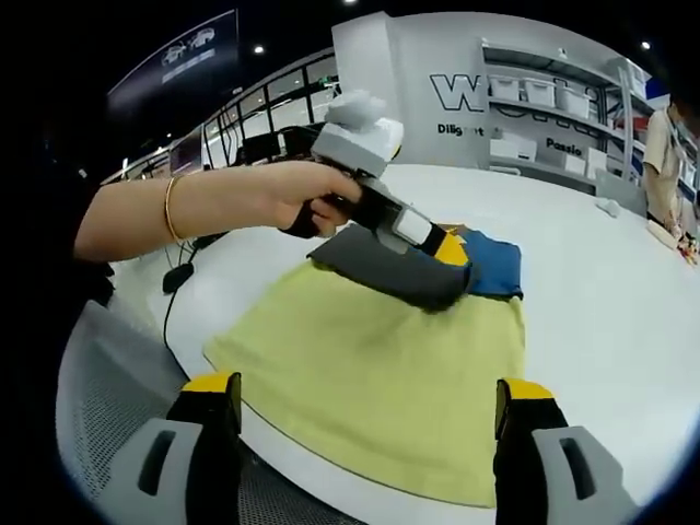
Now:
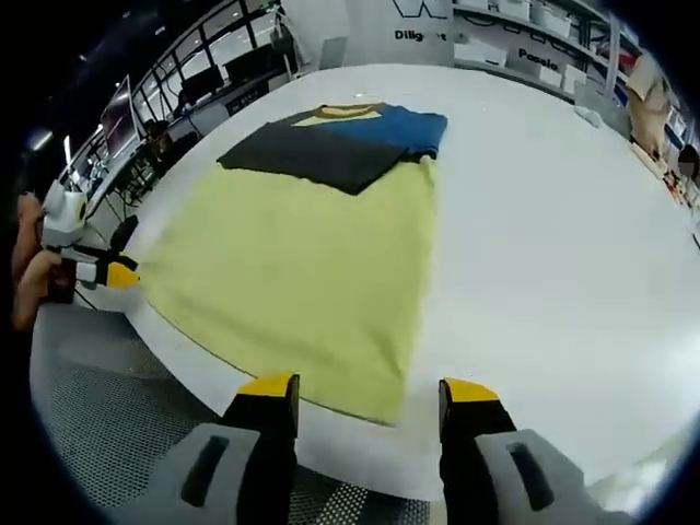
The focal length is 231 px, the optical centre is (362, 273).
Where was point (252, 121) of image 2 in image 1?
hidden
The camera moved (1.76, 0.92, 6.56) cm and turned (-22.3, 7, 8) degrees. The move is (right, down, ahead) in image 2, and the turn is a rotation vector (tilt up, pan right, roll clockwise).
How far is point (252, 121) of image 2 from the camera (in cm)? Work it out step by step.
In image 1: hidden, so can't triangulate
Depth: about 42.4 cm
